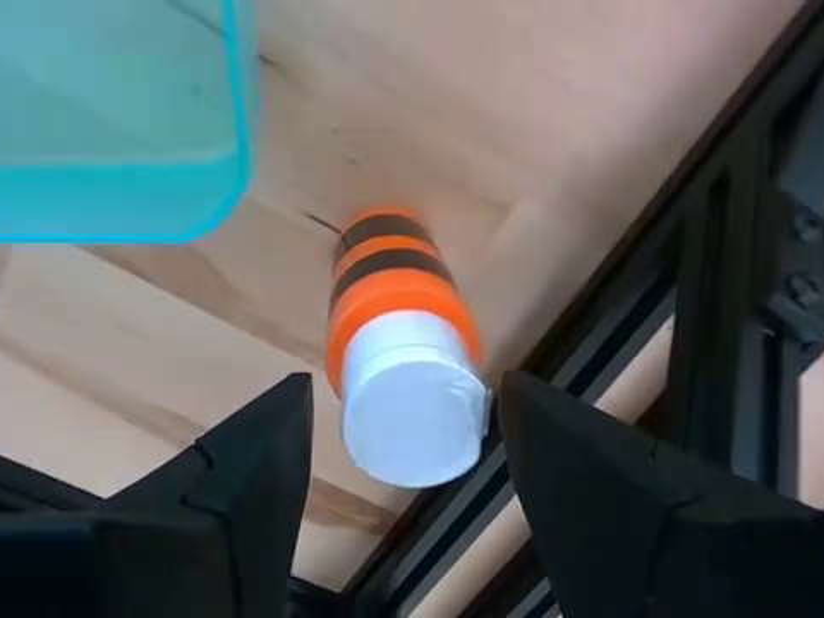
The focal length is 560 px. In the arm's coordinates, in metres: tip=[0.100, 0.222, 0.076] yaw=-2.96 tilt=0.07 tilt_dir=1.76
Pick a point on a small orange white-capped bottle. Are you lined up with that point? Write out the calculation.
Small orange white-capped bottle: pixel (400, 359)
Going straight down, the gripper lands at: (419, 402)
Offset right in the picture ≈ -0.004 m
Offset up in the picture ≈ 0.015 m
Picture right, in the arm's axes = (cos(yaw), sin(yaw)) = (cos(-2.96), sin(-2.96)) = (-0.984, -0.181)
Picture up, in the arm's axes = (-sin(yaw), cos(yaw)) = (0.181, -0.984)
Move = offset right · picture right + offset up · picture up = -0.004 · (-0.984, -0.181) + 0.015 · (0.181, -0.984) = (0.007, -0.014) m
Target = tip + move = (0.100, 0.222) + (0.007, -0.014) = (0.107, 0.208) m
Length of the move = √(0.007² + (-0.014)²) = 0.016 m
Lined up (within 0.02 m)? 0.016 < 0.02, so yes
